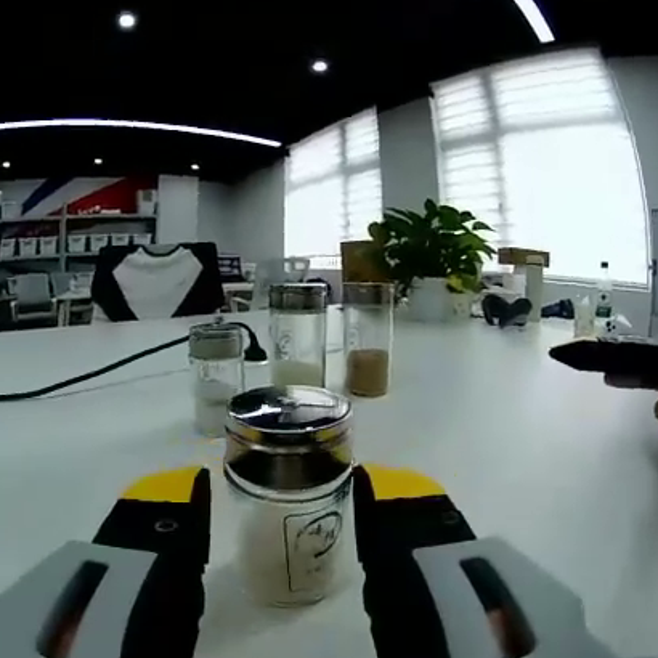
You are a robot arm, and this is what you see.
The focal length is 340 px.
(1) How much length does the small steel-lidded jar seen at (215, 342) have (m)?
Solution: Around 0.093 metres
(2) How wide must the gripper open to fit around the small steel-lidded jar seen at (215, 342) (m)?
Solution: Around 0.039 metres
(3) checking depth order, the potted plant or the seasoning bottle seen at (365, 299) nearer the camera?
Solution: The seasoning bottle
